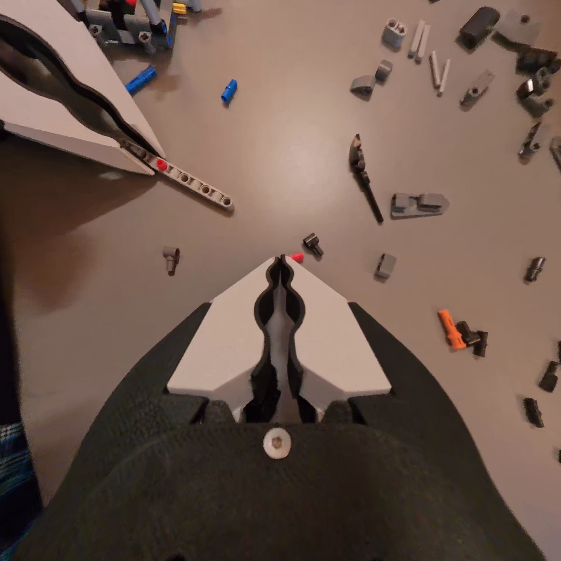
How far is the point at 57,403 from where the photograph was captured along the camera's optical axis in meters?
0.15

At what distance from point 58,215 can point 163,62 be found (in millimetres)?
130

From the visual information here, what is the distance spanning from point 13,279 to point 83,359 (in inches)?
2.87

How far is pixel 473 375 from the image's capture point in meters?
0.15

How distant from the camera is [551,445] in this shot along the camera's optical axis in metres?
0.15

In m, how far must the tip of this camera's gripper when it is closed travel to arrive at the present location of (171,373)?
0.10

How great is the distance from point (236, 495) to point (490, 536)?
0.140 ft

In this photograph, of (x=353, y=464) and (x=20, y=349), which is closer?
(x=353, y=464)

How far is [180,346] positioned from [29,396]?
0.16m

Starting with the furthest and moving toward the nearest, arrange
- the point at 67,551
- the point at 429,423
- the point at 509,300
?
the point at 509,300 → the point at 429,423 → the point at 67,551

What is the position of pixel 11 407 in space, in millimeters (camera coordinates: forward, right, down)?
(149, -171, 80)

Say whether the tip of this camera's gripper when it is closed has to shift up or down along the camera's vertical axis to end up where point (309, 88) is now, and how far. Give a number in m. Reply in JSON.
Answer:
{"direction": "up", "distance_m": 0.119}

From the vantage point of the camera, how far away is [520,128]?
16.1cm

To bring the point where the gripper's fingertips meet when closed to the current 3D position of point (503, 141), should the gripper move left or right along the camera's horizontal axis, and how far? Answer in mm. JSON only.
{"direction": "right", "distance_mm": 151}

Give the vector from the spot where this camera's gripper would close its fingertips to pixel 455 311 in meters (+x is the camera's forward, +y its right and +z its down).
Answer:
(0.002, 0.114, 0.035)

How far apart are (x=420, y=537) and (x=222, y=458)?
1.42 inches

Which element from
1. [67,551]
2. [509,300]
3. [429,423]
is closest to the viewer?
[67,551]

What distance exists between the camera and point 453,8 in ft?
0.55

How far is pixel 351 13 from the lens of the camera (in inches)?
6.57

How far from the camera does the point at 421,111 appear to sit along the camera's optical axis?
162mm

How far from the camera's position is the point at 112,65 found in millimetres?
167

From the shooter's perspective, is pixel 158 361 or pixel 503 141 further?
pixel 503 141

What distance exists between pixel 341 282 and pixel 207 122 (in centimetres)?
14.4

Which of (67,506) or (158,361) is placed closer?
(67,506)

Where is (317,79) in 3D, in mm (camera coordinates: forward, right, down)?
(165, 26, -141)

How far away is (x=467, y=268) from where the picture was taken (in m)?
0.16

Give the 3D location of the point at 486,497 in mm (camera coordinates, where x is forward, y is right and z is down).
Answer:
(45, 40, 42)
